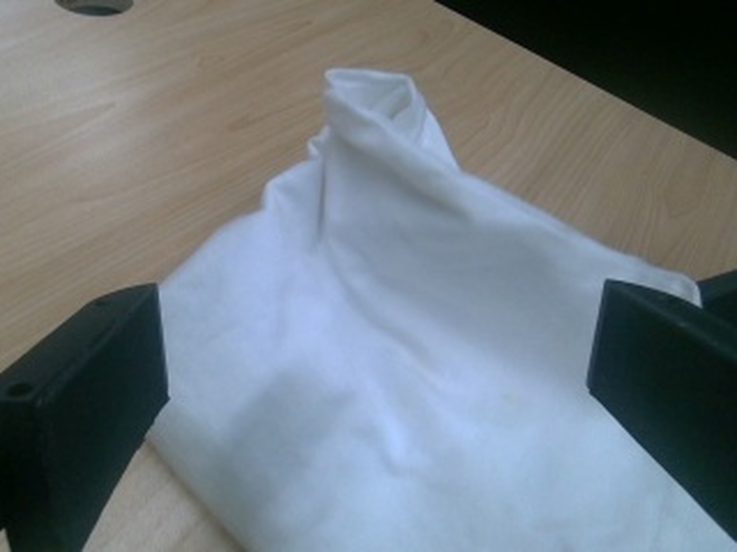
From where the camera stands, is the spot at (696, 339) or the cloth @ (390, 251) closer?
Answer: the spot at (696, 339)
What distance separates the spot at (655, 155) from the cloth @ (390, 251)?
Answer: 0.260 meters
Tell me the distance from the viewpoint to the spot at (655, 155).
Answer: 0.372 meters
